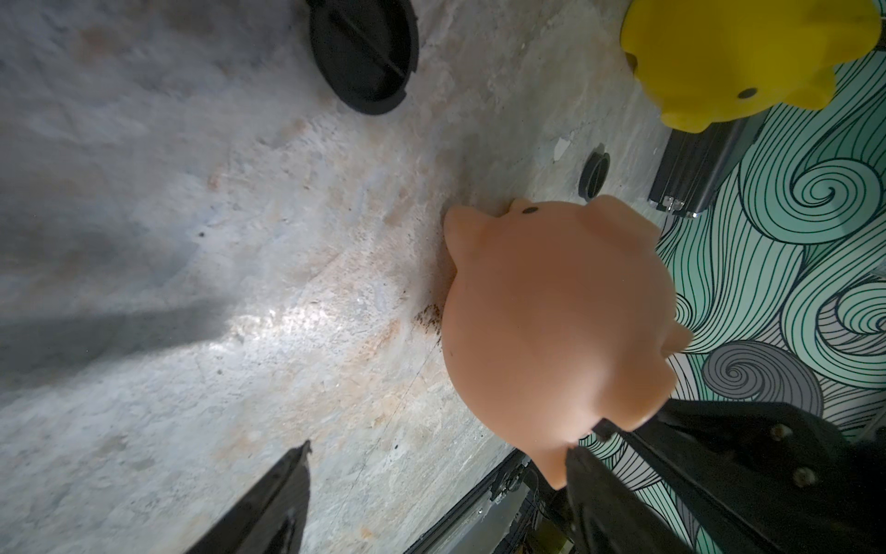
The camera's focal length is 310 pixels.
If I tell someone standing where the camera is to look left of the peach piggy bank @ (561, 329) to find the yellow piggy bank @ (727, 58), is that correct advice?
no

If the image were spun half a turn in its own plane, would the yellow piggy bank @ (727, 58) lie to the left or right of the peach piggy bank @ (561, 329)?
left

